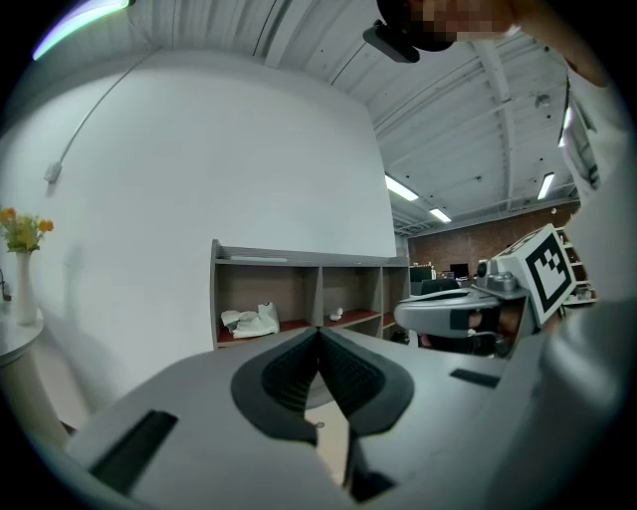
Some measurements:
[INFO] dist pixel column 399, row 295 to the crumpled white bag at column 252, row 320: 76.3 cm.
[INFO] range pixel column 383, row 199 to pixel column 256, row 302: 97.0 cm.
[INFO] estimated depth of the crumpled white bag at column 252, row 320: 38.0 cm.
